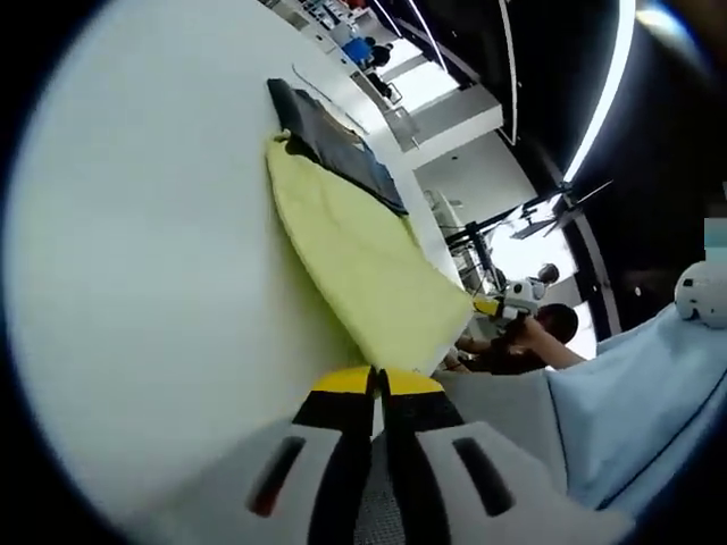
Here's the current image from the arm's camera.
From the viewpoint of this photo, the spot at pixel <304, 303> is one hundred sixty-three millimetres away.
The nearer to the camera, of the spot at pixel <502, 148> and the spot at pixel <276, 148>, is the spot at pixel <276, 148>.
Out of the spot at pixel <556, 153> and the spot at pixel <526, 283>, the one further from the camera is the spot at pixel <556, 153>.
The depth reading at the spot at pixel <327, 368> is one hundred fifty-four millimetres.
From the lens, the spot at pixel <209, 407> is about seventy-six millimetres away.
